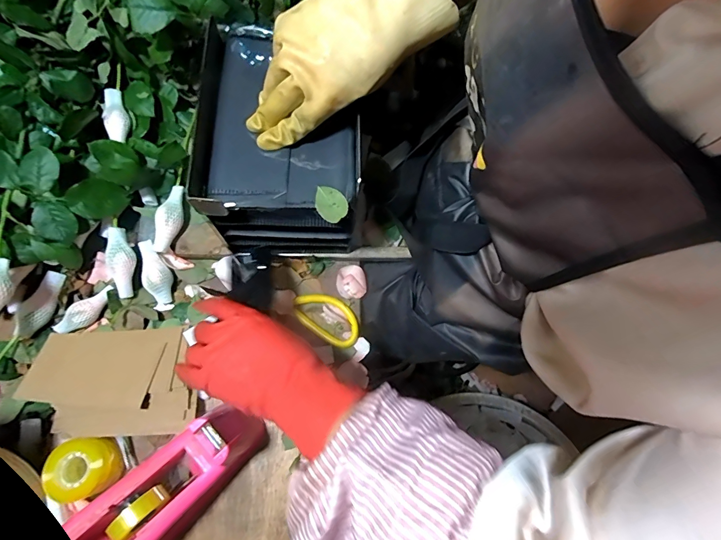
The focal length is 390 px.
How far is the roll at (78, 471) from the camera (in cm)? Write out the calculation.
Opposite edges: (42, 471), (124, 471)
Real span ≈ 8.8 cm
Span in the image = 124 − 42 = 82 px
Depth = focal length × real span / span in the image = 390 × 8.8 / 82 = 41.9 cm
